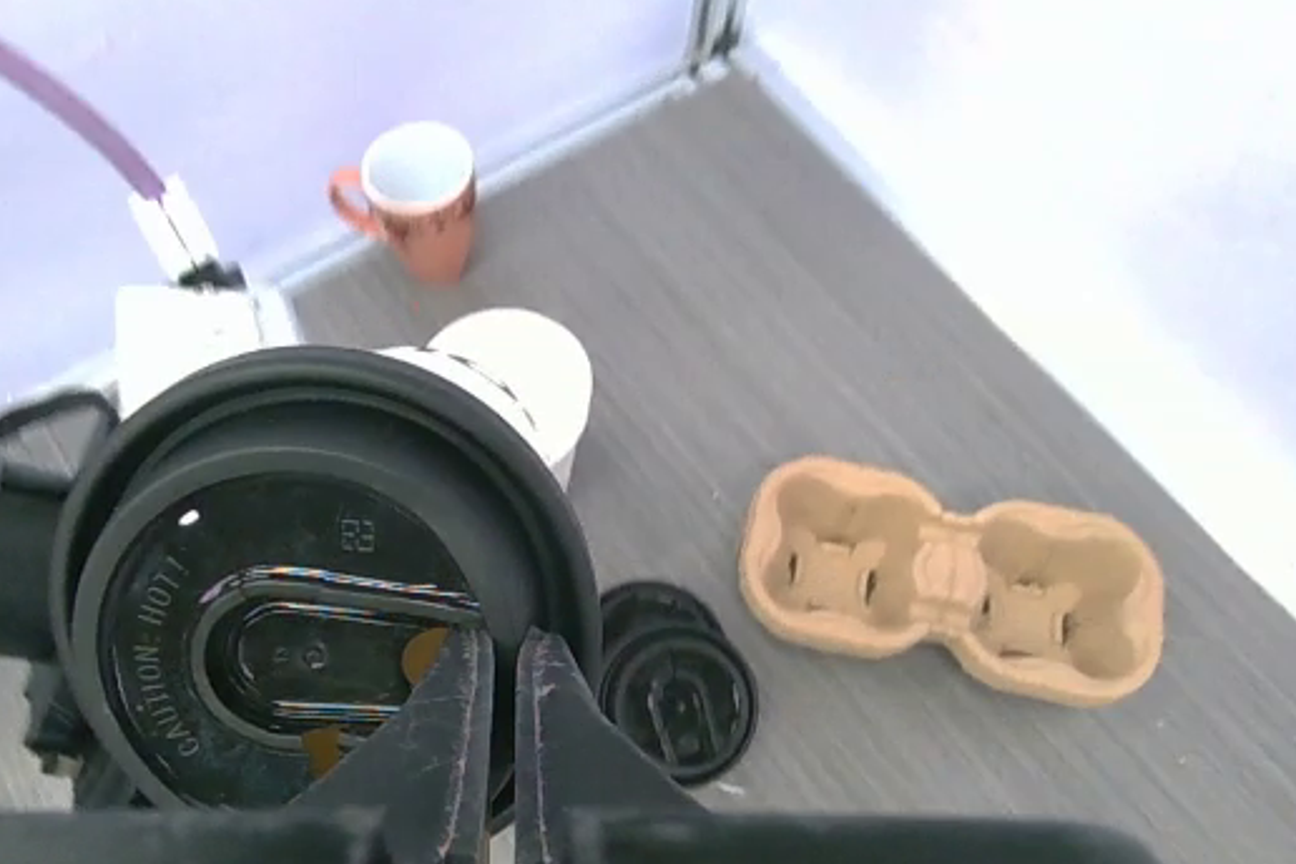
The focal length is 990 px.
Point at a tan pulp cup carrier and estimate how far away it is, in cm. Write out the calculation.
Pixel: (1041, 594)
Endpoints: (743, 538), (1161, 625)
Apparent span = √((1161 - 743)² + (625 - 538)²) = 427 px
Real span ≈ 21.6 cm
Distance from the camera = focal length × real span / apparent span = 990 × 21.6 / 427 = 50.1 cm
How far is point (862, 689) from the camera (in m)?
0.551
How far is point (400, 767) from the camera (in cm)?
9.0
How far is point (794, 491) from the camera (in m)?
0.542
